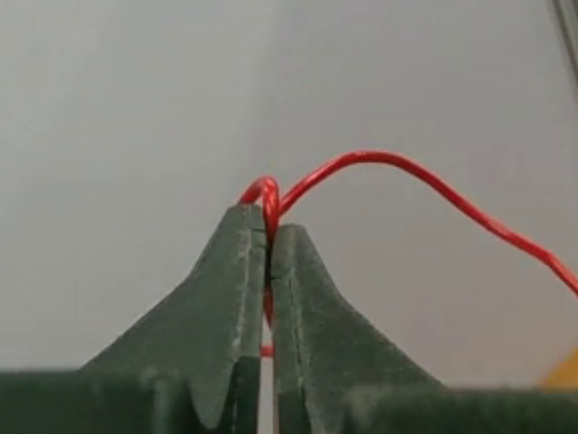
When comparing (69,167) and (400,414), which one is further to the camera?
(69,167)

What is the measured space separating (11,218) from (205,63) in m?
0.22

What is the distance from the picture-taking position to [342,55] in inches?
33.63

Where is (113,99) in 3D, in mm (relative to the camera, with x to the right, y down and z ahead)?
(-150, -100, 729)

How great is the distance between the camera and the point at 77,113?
2.345 ft

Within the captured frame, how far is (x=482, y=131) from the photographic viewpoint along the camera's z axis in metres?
0.98

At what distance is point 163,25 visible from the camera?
744 mm

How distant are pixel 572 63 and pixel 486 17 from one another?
0.15 metres

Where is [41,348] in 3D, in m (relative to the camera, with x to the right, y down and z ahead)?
(-0.206, 0.108, 0.728)

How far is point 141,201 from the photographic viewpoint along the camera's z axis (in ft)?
2.49

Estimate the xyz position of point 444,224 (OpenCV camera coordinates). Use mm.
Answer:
(171, 6, 966)

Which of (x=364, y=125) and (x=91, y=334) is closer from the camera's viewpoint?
(x=91, y=334)

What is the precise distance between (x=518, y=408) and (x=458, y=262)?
96.6 cm

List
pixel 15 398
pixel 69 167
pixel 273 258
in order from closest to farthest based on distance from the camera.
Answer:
pixel 15 398
pixel 273 258
pixel 69 167

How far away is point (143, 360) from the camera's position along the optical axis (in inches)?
3.42

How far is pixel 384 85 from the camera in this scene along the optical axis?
2.921 ft

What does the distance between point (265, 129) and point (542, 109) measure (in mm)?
388

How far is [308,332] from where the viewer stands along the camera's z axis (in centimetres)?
9.6

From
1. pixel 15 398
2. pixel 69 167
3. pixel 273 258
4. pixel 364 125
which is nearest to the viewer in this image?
pixel 15 398

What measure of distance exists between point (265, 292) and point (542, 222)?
991 millimetres

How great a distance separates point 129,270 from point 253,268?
65.9 cm

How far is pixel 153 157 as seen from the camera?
2.488ft
